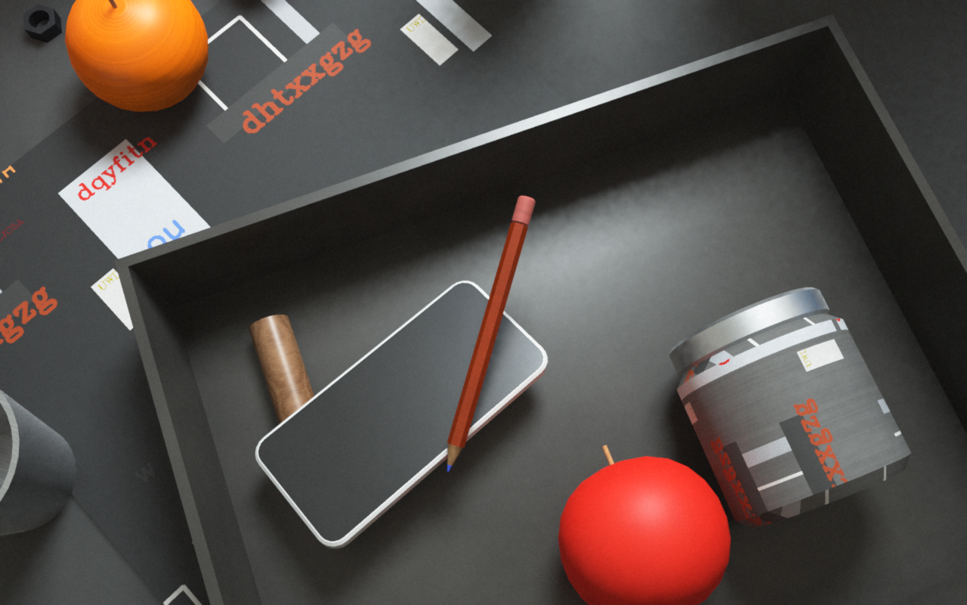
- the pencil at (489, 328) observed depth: 18.0 in
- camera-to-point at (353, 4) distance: 23.0 in
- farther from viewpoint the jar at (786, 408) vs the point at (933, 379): The point at (933, 379)
